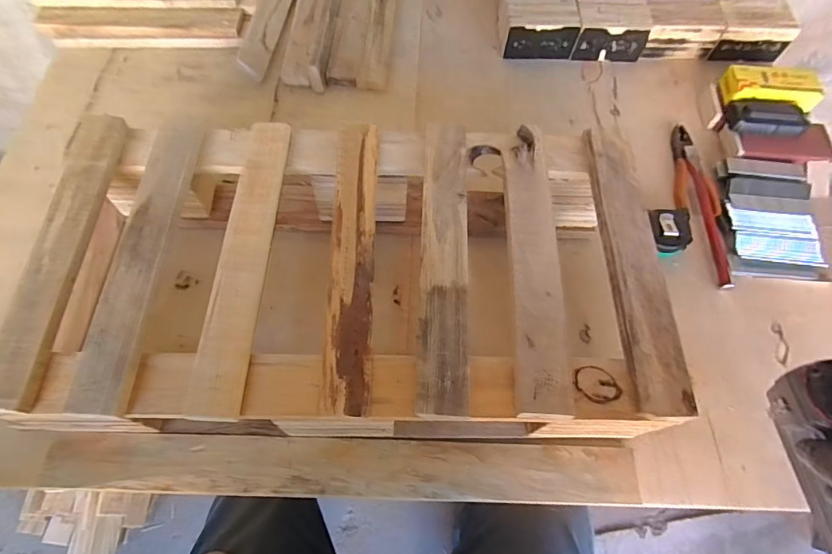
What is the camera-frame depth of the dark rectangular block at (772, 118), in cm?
67.2
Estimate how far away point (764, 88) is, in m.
0.666
